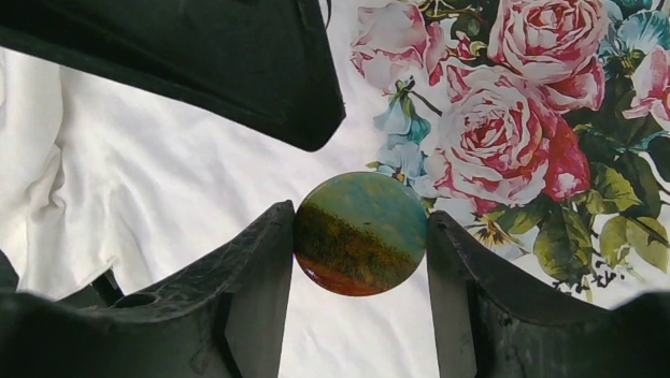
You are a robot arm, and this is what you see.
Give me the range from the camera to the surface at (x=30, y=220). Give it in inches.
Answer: 11.7 inches.
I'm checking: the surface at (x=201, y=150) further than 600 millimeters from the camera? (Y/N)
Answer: N.
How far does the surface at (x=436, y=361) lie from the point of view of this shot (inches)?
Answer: 10.5 inches.
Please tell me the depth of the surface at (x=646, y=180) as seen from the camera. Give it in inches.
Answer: 9.1 inches.
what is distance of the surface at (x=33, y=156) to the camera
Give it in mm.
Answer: 281 millimeters.
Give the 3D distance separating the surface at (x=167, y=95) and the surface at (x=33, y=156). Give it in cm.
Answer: 23.8 centimeters.
